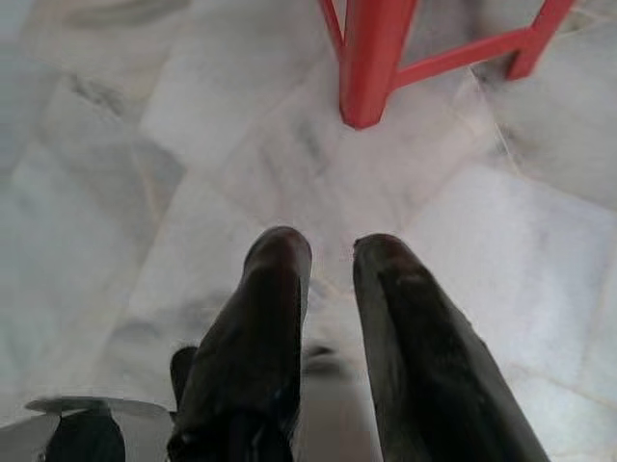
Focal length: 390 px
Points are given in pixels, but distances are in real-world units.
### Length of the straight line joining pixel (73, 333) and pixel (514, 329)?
736mm

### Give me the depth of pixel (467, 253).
626mm

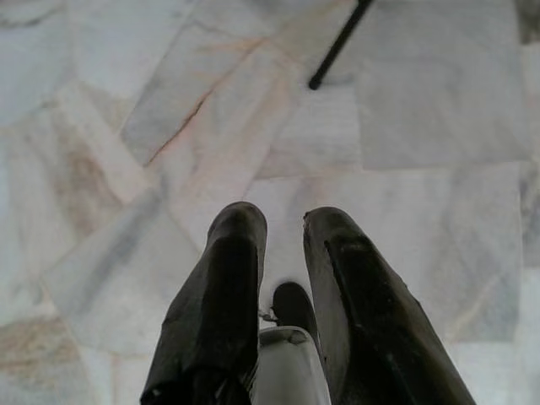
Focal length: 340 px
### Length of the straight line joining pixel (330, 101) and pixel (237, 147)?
210mm

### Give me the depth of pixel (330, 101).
684mm

